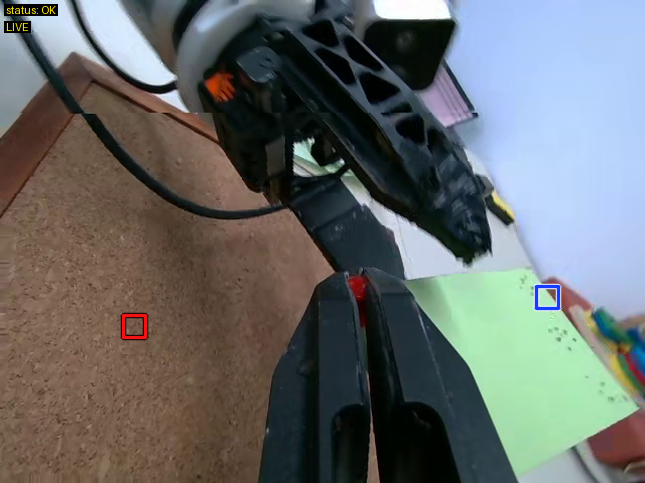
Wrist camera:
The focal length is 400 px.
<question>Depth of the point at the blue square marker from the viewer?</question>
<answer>about 0.158 metres</answer>
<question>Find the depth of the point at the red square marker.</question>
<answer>about 0.172 metres</answer>
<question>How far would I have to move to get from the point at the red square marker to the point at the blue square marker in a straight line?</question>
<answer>about 0.172 metres</answer>
